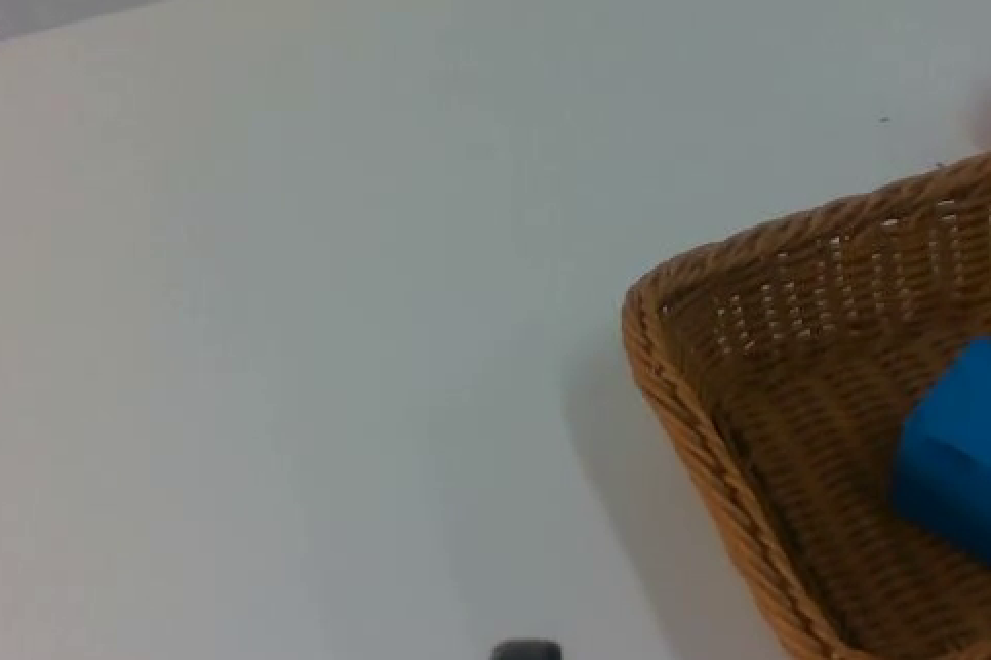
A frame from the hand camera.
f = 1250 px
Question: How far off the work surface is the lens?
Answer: 39.5 centimetres

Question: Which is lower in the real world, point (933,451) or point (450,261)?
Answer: Point (450,261)

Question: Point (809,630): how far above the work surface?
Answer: 6.2 centimetres

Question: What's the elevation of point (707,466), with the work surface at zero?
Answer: 6.1 centimetres

